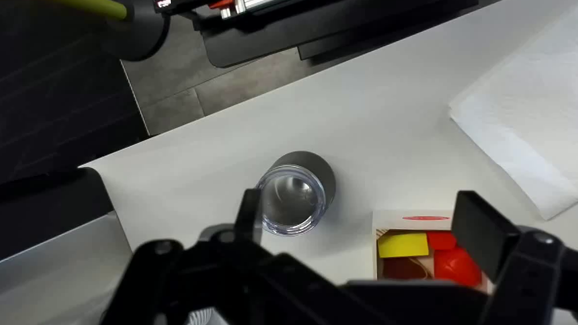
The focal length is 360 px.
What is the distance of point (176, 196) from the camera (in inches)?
22.00

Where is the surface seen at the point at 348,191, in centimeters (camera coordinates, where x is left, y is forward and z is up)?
(-8.2, 49.3, -4.0)

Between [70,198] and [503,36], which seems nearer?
[503,36]

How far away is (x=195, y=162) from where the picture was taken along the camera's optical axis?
53.9 centimetres

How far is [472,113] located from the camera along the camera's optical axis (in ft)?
1.42

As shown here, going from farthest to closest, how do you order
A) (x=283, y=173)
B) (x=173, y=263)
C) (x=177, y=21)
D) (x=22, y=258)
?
1. (x=177, y=21)
2. (x=22, y=258)
3. (x=283, y=173)
4. (x=173, y=263)

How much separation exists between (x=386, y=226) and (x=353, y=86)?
0.18 meters

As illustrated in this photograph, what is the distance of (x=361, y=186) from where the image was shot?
0.49 meters

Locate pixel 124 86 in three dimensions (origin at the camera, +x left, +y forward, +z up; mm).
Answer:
(657, 1428, 306)

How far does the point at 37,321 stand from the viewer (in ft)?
1.50

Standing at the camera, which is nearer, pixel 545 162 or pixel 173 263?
pixel 173 263

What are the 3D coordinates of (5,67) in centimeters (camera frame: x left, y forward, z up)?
(120.1, 151.5, 40.2)

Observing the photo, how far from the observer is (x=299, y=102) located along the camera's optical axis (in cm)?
48.6

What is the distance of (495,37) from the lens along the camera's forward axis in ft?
1.38

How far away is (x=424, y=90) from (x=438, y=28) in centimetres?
7.4

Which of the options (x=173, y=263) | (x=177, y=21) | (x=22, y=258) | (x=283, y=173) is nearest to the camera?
(x=173, y=263)

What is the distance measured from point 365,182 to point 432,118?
0.389 feet

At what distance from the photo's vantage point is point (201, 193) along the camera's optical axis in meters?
0.55

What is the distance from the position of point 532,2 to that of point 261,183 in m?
0.37

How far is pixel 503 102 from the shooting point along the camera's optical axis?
1.390 feet

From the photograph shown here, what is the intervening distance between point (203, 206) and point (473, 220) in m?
0.46

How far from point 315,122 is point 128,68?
1.25 metres

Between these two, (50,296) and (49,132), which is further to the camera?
(49,132)
